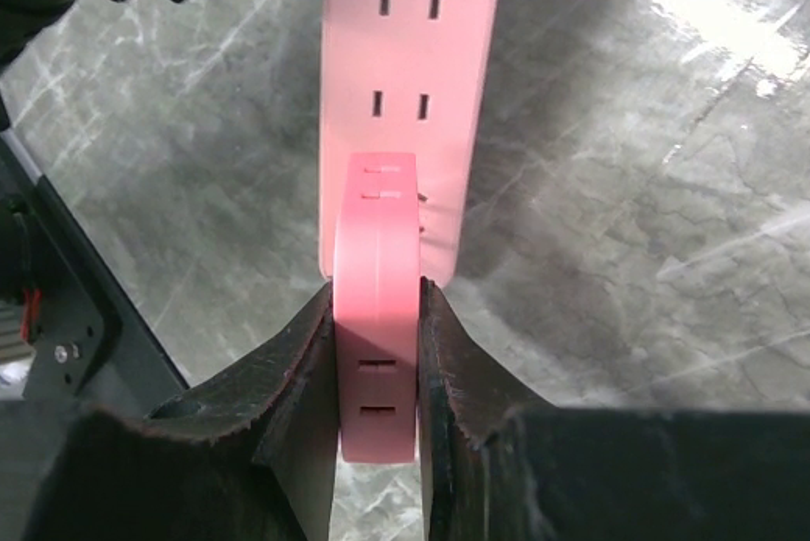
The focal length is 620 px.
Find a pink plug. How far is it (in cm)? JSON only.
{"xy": [376, 250], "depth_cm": 12.3}
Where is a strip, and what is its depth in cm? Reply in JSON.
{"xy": [419, 24], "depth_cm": 15.6}
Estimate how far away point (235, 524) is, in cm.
6.3
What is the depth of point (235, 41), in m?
0.280
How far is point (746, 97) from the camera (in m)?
0.169
